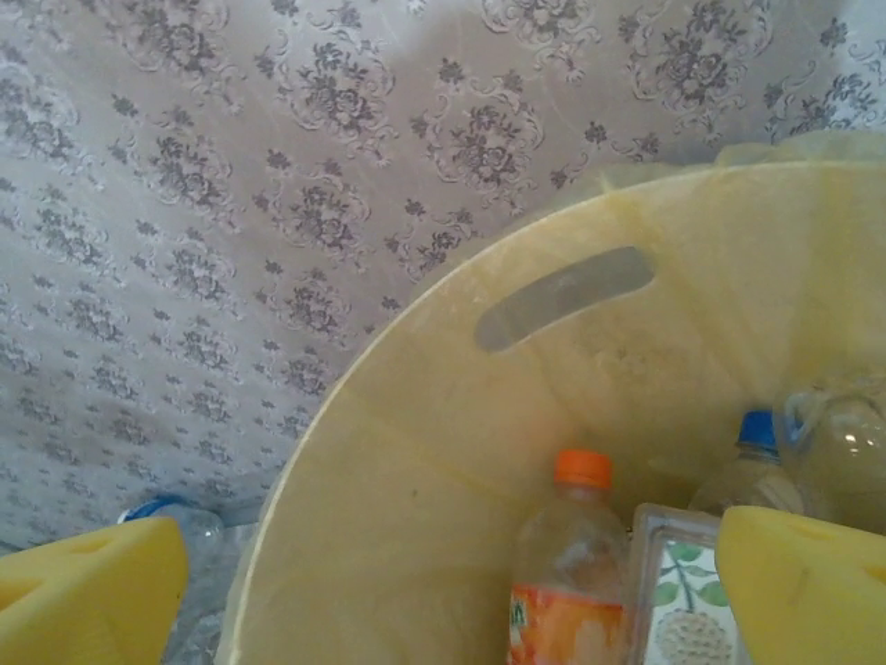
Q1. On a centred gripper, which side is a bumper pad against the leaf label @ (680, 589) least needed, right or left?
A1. Left

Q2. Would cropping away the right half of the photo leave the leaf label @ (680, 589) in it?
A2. No

